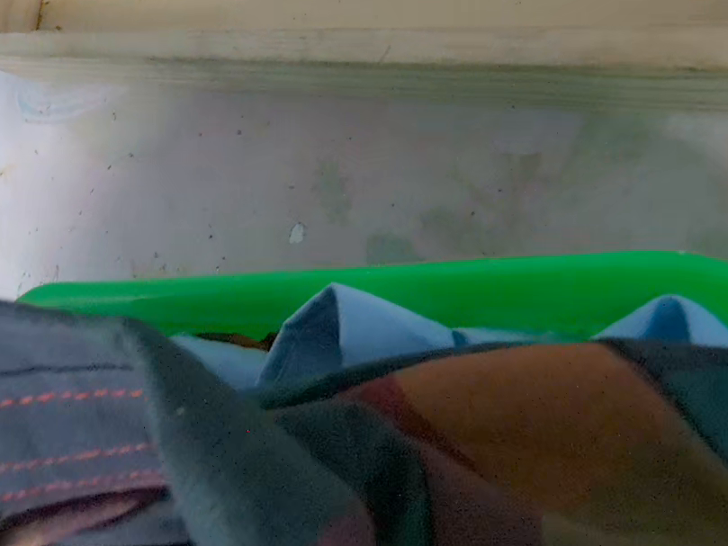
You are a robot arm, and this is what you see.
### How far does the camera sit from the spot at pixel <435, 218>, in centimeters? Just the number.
29.6

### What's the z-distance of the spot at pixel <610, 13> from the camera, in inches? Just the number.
10.2

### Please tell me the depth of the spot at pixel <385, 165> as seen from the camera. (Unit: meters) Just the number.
0.309

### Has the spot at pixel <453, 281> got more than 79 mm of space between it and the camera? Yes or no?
Yes.

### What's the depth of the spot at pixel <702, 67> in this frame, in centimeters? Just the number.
20.8

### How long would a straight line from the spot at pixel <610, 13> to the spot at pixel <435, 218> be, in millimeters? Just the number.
112

